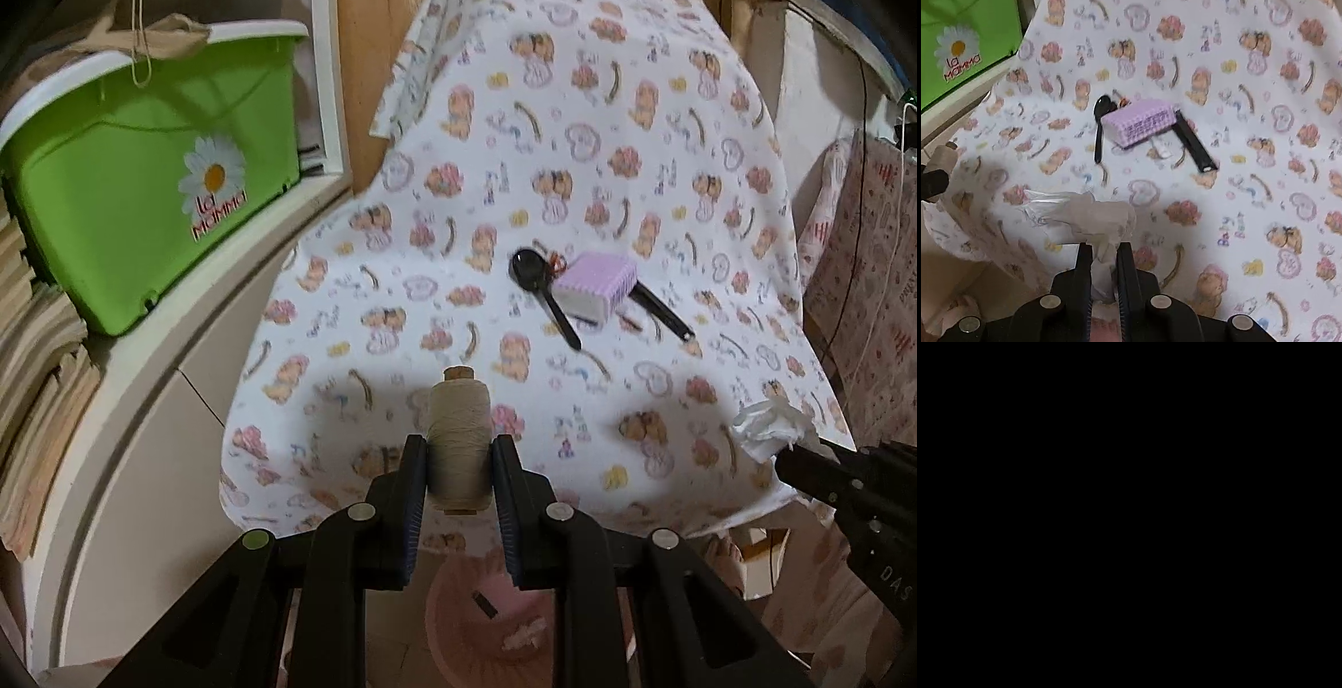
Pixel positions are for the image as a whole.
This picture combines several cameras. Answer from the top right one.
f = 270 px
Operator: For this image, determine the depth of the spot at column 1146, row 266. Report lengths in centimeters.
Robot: 19.5 centimeters
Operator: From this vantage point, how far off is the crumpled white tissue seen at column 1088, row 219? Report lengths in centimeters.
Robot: 12.5 centimeters
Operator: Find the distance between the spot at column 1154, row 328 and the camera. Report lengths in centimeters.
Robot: 6.7 centimeters
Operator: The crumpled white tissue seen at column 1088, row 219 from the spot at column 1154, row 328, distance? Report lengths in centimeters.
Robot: 6.8 centimeters
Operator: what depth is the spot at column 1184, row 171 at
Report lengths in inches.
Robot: 10.7 inches
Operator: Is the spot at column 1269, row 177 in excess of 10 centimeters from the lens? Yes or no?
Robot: Yes
